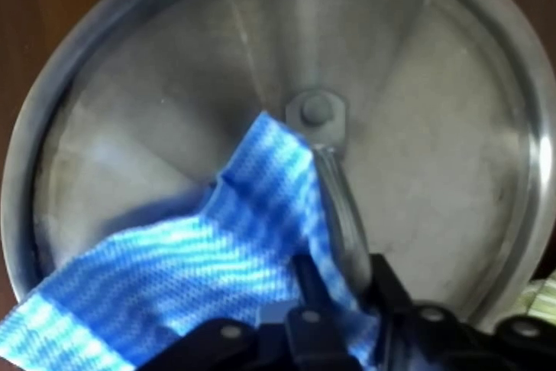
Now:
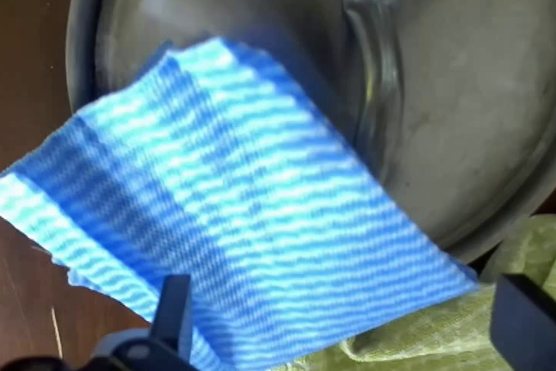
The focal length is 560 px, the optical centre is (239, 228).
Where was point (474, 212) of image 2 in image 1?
hidden
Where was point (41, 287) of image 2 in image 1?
out of view
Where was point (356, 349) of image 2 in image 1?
out of view
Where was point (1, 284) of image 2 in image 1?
out of view
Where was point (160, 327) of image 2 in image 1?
on the gripper
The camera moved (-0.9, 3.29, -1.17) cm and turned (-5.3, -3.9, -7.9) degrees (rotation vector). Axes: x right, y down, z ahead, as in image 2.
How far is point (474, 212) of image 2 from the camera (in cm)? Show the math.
In image 1: hidden, so can't triangulate
Estimated depth ≈ 23.4 cm
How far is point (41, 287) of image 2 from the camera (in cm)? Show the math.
In image 1: out of view, so can't triangulate
Estimated depth ≈ 34.6 cm
